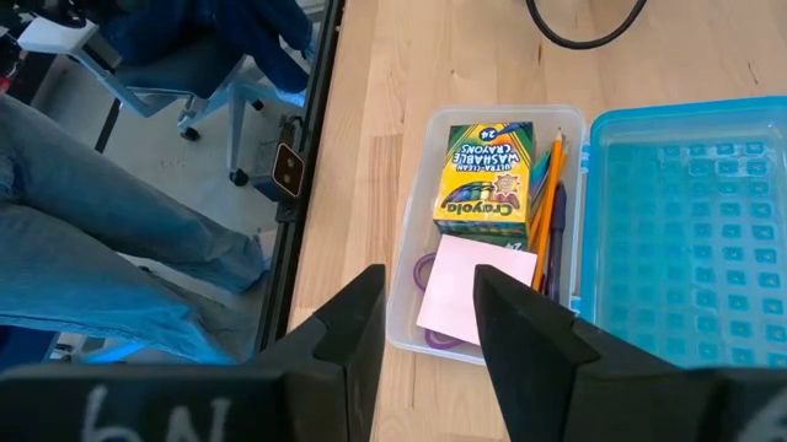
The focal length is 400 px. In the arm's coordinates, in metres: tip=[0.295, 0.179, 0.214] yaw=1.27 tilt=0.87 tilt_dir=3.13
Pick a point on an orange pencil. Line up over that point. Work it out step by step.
Orange pencil: at (551, 184)
Going straight down, the gripper lands at: (496, 368)
Gap right in the picture ≈ 0.060 m
Gap up in the picture ≈ 0.137 m
Picture right, in the arm's axes = (cos(yaw), sin(yaw)) = (cos(1.27), sin(1.27)) = (0.296, 0.955)
Picture up, in the arm's axes = (-sin(yaw), cos(yaw)) = (-0.955, 0.296)
Move = gap right * picture right + gap up * picture up = 0.060 * (0.296, 0.955) + 0.137 * (-0.955, 0.296) = (-0.113, 0.098) m
Goal = tip + move = (0.295, 0.179) + (-0.113, 0.098) = (0.182, 0.277) m
Distance to move = sqrt((-0.113)^2 + 0.098^2) = 0.150 m
Lined up already (within 0.02 m)? 0.150 >= 0.02, so no
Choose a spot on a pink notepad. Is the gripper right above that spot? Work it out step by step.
Pink notepad: at (451, 285)
Going straight down, the gripper lands at: (496, 368)
Gap right in the picture ≈ -0.026 m
Gap up in the picture ≈ 0.061 m
Picture right, in the arm's axes = (cos(yaw), sin(yaw)) = (cos(1.27), sin(1.27)) = (0.296, 0.955)
Picture up, in the arm's axes = (-sin(yaw), cos(yaw)) = (-0.955, 0.296)
Move = gap right * picture right + gap up * picture up = -0.026 * (0.296, 0.955) + 0.061 * (-0.955, 0.296) = (-0.066, -0.007) m
Goal = tip + move = (0.295, 0.179) + (-0.066, -0.007) = (0.229, 0.172) m
Distance to move = sqrt((-0.066)^2 + (-0.007)^2) = 0.066 m
Lined up (within 0.02 m)? 0.066 >= 0.02, so no
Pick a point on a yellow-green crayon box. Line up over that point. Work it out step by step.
Yellow-green crayon box: at (485, 178)
Going straight down, the gripper lands at: (496, 368)
Gap right in the picture ≈ 0.009 m (measured in the arm's xy plane; from this camera angle, the point appears left of the landing spot)
Gap up in the picture ≈ 0.139 m
Picture right, in the arm's axes = (cos(yaw), sin(yaw)) = (cos(1.27), sin(1.27)) = (0.296, 0.955)
Picture up, in the arm's axes = (-sin(yaw), cos(yaw)) = (-0.955, 0.296)
Move = gap right * picture right + gap up * picture up = 0.009 * (0.296, 0.955) + 0.139 * (-0.955, 0.296) = (-0.130, 0.050) m
Goal = tip + move = (0.295, 0.179) + (-0.130, 0.050) = (0.165, 0.229) m
Distance to move = sqrt((-0.130)^2 + 0.050^2) = 0.139 m
Lined up already (within 0.02 m)? 0.139 >= 0.02, so no
